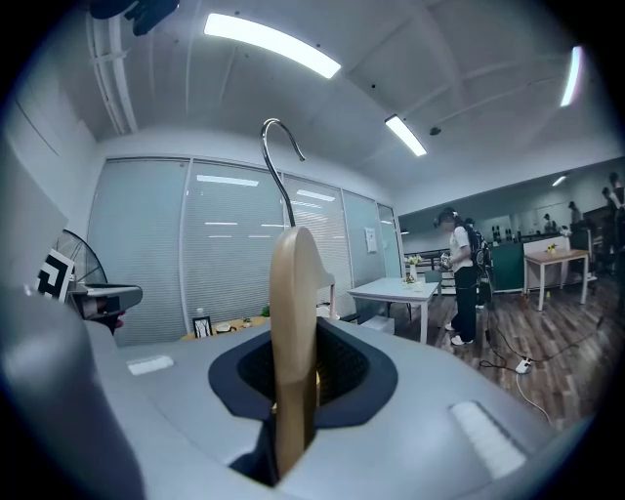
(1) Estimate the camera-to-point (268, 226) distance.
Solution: 158 cm, roughly.
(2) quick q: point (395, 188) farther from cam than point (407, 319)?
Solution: Yes.
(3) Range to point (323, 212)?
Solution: About 204 cm.
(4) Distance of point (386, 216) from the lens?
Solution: Approximately 313 cm.
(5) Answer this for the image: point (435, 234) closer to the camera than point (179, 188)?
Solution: No.
